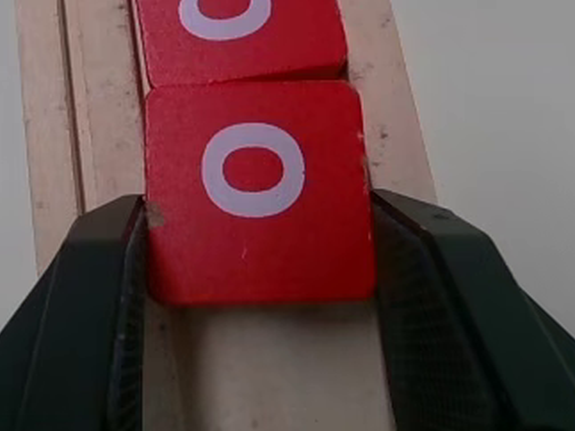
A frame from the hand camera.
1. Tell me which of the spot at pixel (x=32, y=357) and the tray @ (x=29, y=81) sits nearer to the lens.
The spot at pixel (x=32, y=357).
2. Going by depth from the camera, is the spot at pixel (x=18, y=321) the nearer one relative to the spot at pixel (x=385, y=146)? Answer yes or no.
Yes.
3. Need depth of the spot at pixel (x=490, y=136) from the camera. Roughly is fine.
5 inches.
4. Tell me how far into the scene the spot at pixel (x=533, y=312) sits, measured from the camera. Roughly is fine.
3 inches.
